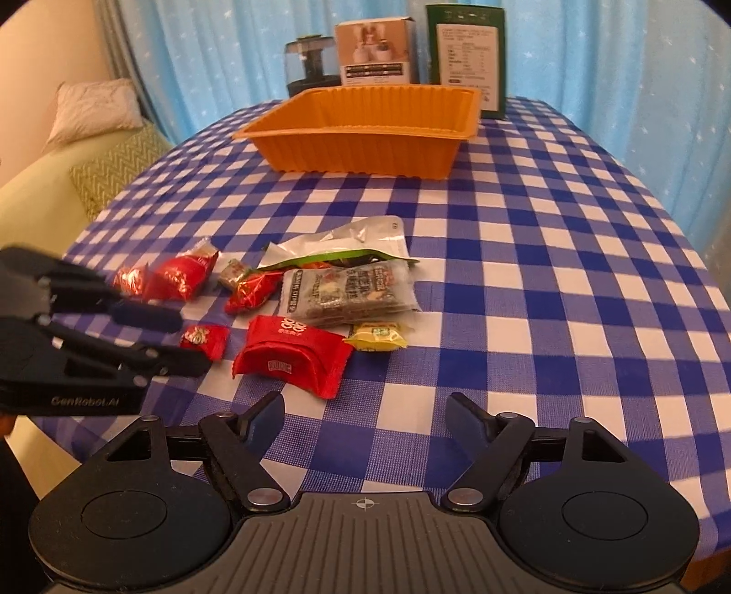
(1) Taking the orange tray located at (365, 136) as the closer one, how much farther is the dark jar located at (307, 63)? In cm, please. Just the number.
Solution: 26.5
(2) For my depth test, please say which of the point at (104, 319) and the yellow candy located at (376, 338) is the farther object.
Solution: point at (104, 319)
(3) Could you figure out which of the grey packet located at (346, 292) and the point at (424, 111) is farther away?
Solution: point at (424, 111)
(4) Camera-wise, the point at (458, 459) or the checked tablecloth located at (548, 273), which is closer?
Solution: point at (458, 459)
(5) How far does the camera sit from the point at (343, 330)? In cm, please. Just the number.
Solution: 20.4
(6) checking depth order, the point at (117, 257) or the point at (275, 248) nearer the camera?
Solution: point at (275, 248)
(7) Along the viewing direction, how far away is the point at (101, 268)? In cm, please. Just the number.
Solution: 30.7
